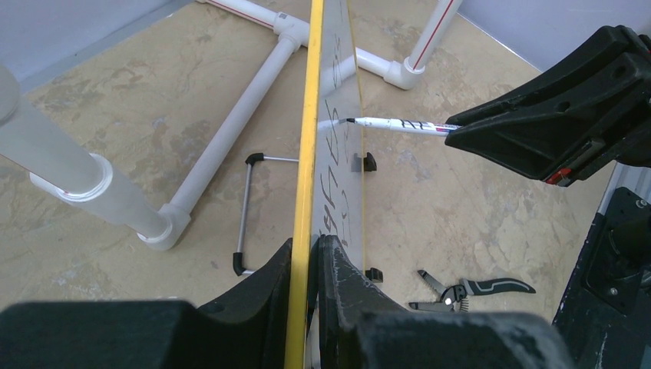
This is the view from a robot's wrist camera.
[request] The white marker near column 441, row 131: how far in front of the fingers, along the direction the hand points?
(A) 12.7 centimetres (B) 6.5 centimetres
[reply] (A) 12.7 centimetres
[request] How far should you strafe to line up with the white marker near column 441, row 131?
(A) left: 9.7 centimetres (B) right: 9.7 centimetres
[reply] (B) right: 9.7 centimetres
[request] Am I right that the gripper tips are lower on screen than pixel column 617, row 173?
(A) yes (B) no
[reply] (A) yes
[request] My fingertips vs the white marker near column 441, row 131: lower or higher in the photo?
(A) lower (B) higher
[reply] (A) lower
